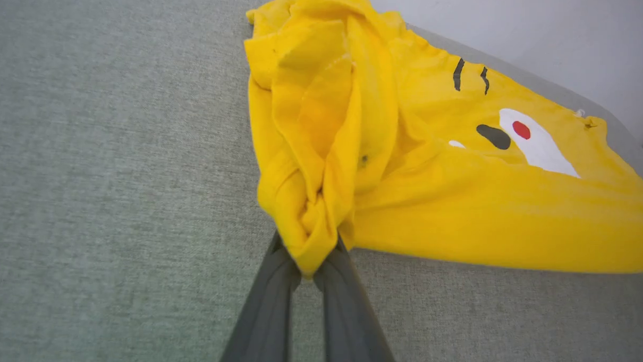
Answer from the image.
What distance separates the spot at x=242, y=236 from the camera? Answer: approx. 5.2 inches
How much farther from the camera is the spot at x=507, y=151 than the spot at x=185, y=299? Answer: approx. 4.0 inches
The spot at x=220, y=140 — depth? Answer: approx. 5.9 inches
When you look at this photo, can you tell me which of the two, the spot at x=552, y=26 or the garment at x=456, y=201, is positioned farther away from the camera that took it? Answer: the spot at x=552, y=26
